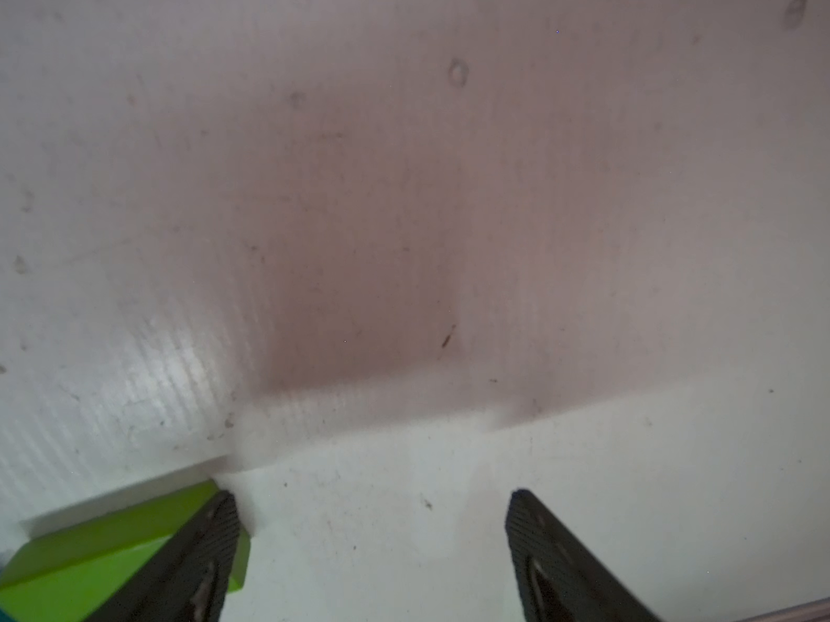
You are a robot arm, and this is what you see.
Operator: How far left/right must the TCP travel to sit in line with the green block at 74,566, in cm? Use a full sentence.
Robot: The left/right gap between the gripper fingers and the green block at 74,566 measures 8.4 cm left.
